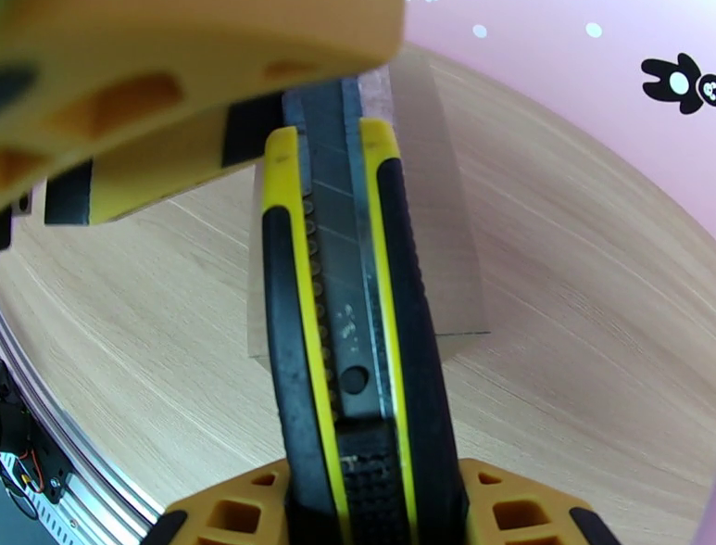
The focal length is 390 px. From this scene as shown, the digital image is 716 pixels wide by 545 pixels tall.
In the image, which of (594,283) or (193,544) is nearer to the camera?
(193,544)

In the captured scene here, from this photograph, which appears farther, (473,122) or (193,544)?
(473,122)

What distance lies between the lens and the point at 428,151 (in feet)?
0.821

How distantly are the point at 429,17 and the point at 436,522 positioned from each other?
62.3cm

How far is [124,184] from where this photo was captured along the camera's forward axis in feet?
0.275

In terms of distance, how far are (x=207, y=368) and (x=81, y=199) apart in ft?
0.974

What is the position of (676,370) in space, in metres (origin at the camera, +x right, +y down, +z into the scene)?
(0.416, 0.125, 0.358)

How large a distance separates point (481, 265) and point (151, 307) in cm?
35.3

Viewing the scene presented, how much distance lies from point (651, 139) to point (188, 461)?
0.722 metres

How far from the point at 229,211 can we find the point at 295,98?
350 millimetres

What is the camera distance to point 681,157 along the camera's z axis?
40.2 cm

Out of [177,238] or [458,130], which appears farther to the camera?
[458,130]

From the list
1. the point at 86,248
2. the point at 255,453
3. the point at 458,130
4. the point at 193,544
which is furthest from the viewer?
the point at 458,130

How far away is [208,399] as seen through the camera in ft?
1.099

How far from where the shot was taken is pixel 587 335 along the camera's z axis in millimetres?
373

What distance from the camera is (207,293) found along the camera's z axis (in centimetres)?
37.4

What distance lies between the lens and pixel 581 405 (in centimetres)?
34.3

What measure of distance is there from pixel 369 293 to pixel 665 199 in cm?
63.4

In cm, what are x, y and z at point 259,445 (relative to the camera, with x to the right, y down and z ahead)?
(-9.1, 15.7, 32.2)

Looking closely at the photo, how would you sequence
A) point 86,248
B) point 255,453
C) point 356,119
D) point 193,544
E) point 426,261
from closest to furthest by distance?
point 193,544, point 356,119, point 426,261, point 255,453, point 86,248

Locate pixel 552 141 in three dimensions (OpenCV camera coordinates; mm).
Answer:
(274, -189, 477)

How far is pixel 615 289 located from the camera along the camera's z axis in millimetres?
395

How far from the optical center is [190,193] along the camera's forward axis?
41.7 cm
